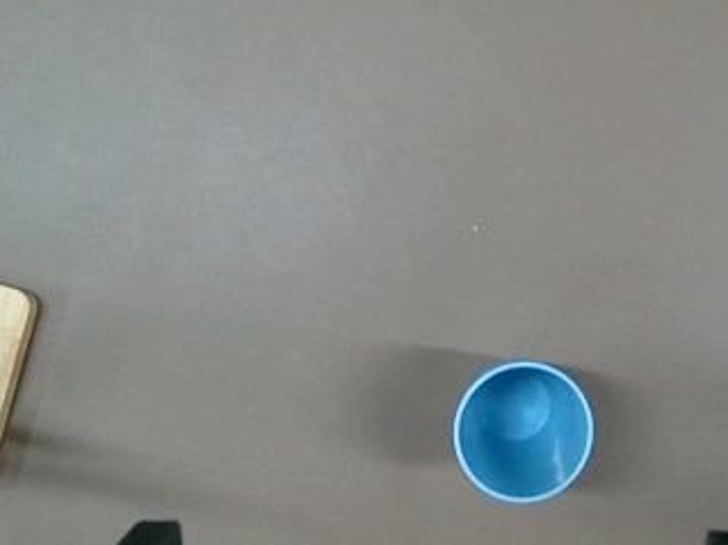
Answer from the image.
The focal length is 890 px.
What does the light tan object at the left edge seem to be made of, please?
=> It looks like wood.
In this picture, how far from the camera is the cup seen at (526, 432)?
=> ~58.9 cm.
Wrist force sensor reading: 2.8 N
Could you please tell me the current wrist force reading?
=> 2.8 N
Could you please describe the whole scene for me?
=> A blue cup stands on a plain grey-brown surface toward the lower right, seen from above and casting soft shadows. At the left edge, the rounded corner of a light tan board is partly in view. Dark tips, likely the gripper's, show along the bottom edge, and most of the surface is bare.
